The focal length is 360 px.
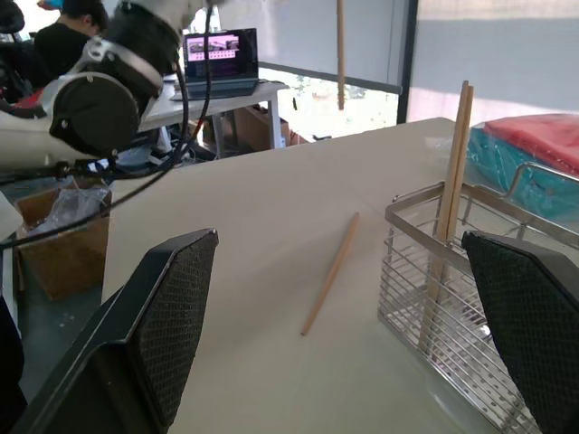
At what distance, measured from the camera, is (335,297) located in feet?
1.29

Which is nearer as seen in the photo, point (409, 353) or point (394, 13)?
point (409, 353)

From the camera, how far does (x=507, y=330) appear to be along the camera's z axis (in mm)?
80

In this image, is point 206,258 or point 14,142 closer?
point 206,258

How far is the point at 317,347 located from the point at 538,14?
2.984ft

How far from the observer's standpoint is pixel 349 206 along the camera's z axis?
1.837ft

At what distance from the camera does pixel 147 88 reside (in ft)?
1.00

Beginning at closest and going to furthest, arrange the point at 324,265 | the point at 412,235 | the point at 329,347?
the point at 412,235
the point at 329,347
the point at 324,265

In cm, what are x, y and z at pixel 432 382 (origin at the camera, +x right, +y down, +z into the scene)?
(12.5, 14.1, 30.0)

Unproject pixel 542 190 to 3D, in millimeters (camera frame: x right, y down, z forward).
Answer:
(359, -38, 494)

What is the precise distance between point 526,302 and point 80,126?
12.01 inches

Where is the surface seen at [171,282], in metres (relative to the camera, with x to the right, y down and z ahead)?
(-0.023, 0.013, 0.070)

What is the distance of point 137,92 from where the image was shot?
300mm

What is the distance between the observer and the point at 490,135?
0.58 meters

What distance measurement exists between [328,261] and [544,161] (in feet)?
1.11

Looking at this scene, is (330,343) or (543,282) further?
(330,343)

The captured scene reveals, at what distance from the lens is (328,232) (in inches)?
19.61

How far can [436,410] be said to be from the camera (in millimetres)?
281

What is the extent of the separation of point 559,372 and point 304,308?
0.33m

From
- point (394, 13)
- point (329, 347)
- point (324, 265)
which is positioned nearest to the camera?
point (329, 347)

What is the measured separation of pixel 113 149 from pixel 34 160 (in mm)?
60

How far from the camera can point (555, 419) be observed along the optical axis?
0.216ft

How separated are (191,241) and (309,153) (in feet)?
2.29
